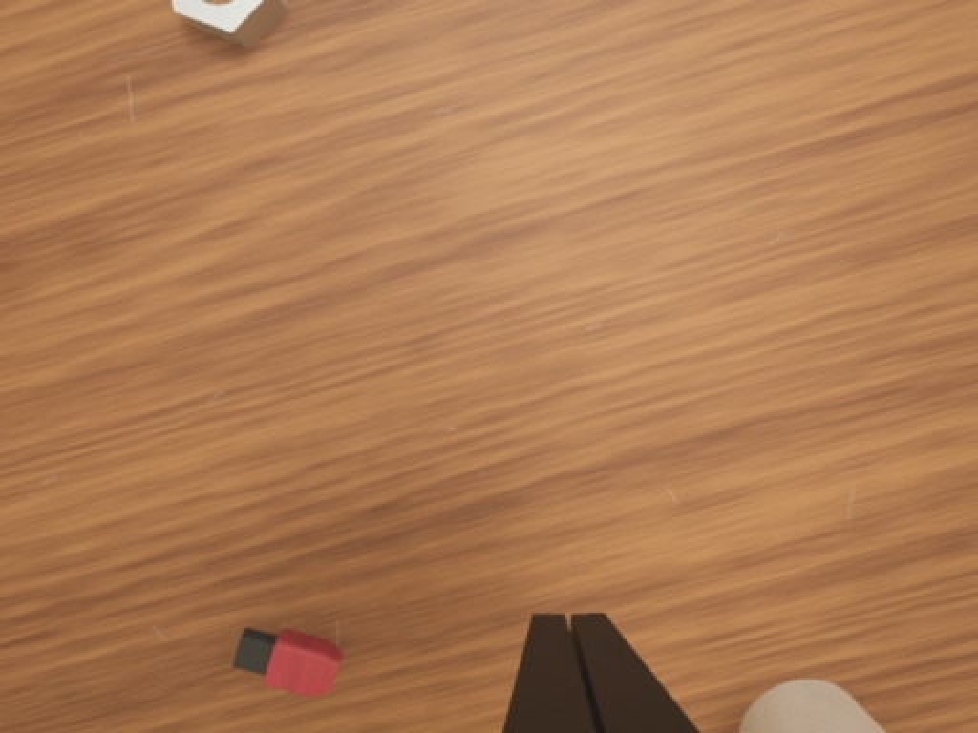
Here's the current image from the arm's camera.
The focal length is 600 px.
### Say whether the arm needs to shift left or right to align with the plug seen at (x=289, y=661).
left

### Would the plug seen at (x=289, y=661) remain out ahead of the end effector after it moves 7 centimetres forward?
yes

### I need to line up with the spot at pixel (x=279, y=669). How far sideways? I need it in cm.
left by 8 centimetres

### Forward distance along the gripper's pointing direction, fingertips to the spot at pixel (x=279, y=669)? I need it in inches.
4 inches

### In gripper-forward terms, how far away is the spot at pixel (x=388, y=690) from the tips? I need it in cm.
11 centimetres

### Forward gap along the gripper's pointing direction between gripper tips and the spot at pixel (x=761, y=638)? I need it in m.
0.12 metres

